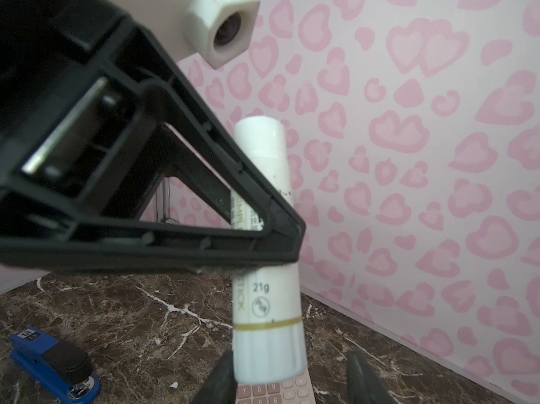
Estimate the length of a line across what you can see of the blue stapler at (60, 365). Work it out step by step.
Actual size ≈ 14.5 cm
Opposite edges: (21, 331), (95, 396)
Size in the image = √((95 − 21)² + (396 − 331)²) = 98 px
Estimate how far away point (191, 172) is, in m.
0.115
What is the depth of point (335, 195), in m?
0.547
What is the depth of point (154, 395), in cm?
36.6
